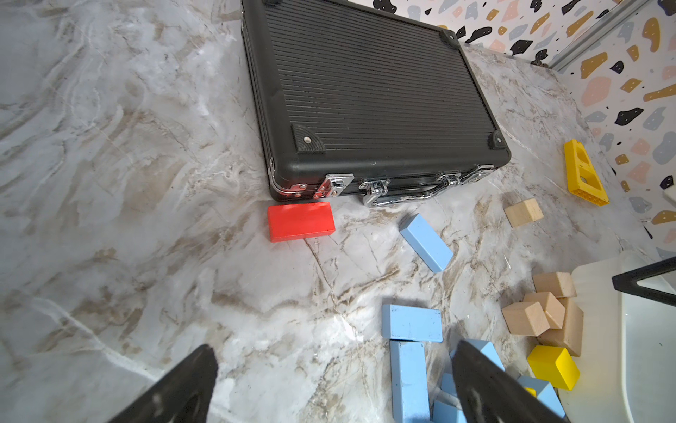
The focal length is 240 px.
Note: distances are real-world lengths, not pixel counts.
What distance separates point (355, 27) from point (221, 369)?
331 mm

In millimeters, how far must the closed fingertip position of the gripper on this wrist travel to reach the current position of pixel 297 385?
125

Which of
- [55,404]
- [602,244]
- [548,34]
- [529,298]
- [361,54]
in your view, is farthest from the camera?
[548,34]

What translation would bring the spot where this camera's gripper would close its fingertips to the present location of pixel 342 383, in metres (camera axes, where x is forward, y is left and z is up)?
(0.108, -0.007, -0.081)

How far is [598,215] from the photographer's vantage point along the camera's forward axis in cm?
45.8

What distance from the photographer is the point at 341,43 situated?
0.805 feet

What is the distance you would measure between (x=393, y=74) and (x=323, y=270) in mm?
211

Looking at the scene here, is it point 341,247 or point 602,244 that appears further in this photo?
point 602,244

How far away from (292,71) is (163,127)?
0.127 metres

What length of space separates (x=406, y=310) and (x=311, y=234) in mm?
115

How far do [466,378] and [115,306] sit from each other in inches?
8.54

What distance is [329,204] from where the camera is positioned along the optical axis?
235 mm

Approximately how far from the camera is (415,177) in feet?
0.836

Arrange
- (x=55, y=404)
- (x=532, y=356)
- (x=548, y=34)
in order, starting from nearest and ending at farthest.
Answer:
1. (x=55, y=404)
2. (x=532, y=356)
3. (x=548, y=34)

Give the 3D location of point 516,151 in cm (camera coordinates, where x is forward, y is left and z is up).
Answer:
(42.5, -32.6, 11.5)

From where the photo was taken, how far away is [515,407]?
0.208ft

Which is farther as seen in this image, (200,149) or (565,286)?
(565,286)

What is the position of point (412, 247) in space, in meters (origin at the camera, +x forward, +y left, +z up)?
(0.275, -0.090, -0.031)

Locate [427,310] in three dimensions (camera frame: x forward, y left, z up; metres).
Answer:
(0.239, -0.094, -0.086)

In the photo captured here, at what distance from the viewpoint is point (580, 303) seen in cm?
31.3

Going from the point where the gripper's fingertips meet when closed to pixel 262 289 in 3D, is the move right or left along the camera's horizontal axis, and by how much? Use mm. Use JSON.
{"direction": "left", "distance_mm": 61}

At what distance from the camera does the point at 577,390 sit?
0.281 meters

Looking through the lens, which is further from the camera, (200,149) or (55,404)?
(200,149)

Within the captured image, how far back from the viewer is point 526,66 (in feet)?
1.847

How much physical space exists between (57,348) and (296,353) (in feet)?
0.507

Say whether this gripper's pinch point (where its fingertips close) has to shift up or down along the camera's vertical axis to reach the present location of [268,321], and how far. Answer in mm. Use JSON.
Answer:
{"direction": "down", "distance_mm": 29}

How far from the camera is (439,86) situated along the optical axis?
11.27 inches
